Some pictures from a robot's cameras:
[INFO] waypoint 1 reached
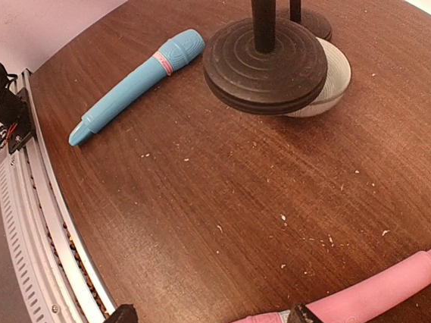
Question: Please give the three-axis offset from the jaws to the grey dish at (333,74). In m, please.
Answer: right 0.123 meters, then up 0.095 meters, then forward 0.180 meters

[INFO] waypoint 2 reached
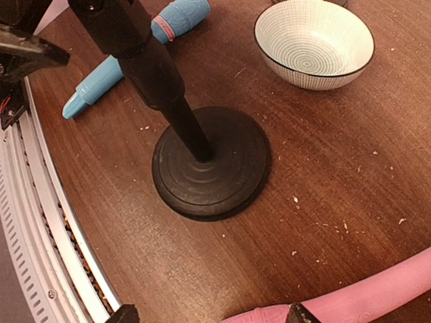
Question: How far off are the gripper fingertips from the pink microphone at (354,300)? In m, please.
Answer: 0.122 meters

